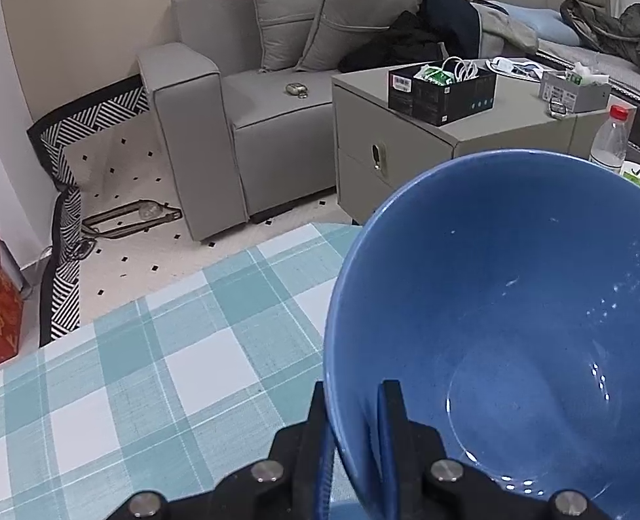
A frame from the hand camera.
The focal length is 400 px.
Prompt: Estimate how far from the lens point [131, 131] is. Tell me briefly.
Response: From the viewpoint of this photo, point [131, 131] is 61.8 inches away.

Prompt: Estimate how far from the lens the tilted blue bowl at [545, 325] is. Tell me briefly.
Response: From the viewpoint of this photo, the tilted blue bowl at [545, 325] is 6.5 inches away.

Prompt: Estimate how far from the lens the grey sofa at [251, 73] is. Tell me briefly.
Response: From the viewpoint of this photo, the grey sofa at [251, 73] is 55.7 inches away.

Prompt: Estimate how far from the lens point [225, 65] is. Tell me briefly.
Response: From the viewpoint of this photo, point [225, 65] is 57.8 inches away.

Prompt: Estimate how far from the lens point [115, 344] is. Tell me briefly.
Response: From the viewpoint of this photo, point [115, 344] is 15.6 inches away.

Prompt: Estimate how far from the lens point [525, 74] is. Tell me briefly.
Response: From the viewpoint of this photo, point [525, 74] is 34.8 inches away.

